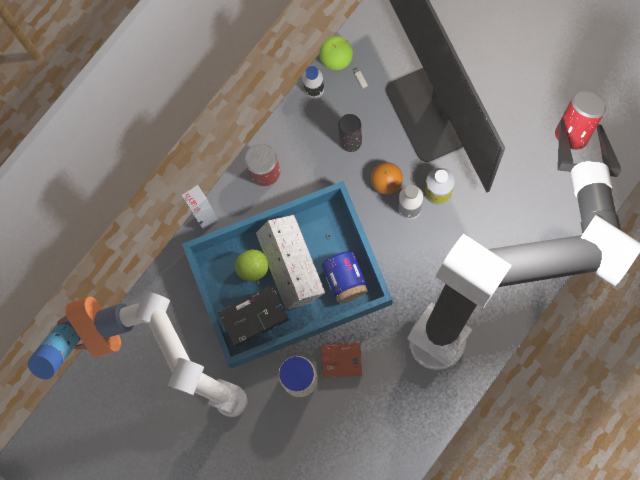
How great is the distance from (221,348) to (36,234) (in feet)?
2.240

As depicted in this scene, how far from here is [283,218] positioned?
2656 millimetres

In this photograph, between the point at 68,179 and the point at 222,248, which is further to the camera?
the point at 68,179

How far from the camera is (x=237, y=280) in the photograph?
2708 mm

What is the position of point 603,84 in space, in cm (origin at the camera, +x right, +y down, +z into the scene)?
(68.1, -37.4, 277.6)

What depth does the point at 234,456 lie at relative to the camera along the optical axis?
2.620 meters

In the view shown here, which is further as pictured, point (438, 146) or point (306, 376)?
point (438, 146)

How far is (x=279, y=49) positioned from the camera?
11.461 ft

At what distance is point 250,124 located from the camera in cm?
344.4

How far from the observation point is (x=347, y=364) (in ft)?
8.614

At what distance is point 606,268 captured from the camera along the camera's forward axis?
2.208 meters

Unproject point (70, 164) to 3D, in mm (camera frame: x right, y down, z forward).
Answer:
(-623, -188, 2883)

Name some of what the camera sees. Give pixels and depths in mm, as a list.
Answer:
- bottle (439, 186): 2621 mm

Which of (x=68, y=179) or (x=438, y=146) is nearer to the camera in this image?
(x=438, y=146)

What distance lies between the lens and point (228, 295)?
2.701 meters

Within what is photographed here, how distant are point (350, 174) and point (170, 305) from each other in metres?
0.526

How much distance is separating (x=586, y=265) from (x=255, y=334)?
0.762 m

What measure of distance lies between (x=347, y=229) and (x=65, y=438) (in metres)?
0.809
